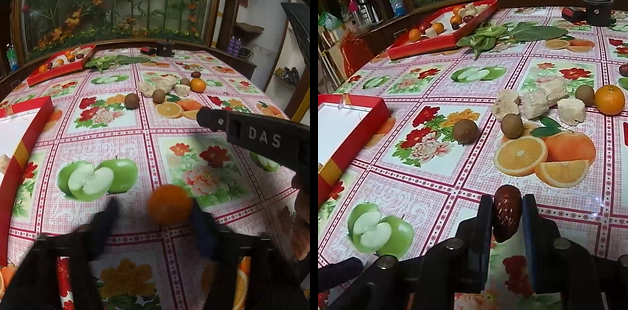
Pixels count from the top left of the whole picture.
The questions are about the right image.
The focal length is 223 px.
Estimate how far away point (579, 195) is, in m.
0.161
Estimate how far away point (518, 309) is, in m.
0.112
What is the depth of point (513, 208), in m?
0.115
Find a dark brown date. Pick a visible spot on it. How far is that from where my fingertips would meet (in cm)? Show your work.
Where the fingertips would meet: pixel (507, 207), depth ≈ 12.9 cm
Dark brown date: pixel (507, 213), depth ≈ 11.4 cm
Ahead = object depth - fingertip depth = 11.4 - 12.9 = -1.5 cm
Right of the fingertips ≈ 0.0 cm
Down from the fingertips ≈ -0.1 cm
Straight-line distance = sqrt(ahead^2 + right^2 + down^2) = sqrt((-1.5)^2 + 0.0^2 + (-0.1)^2) = 1.5 cm
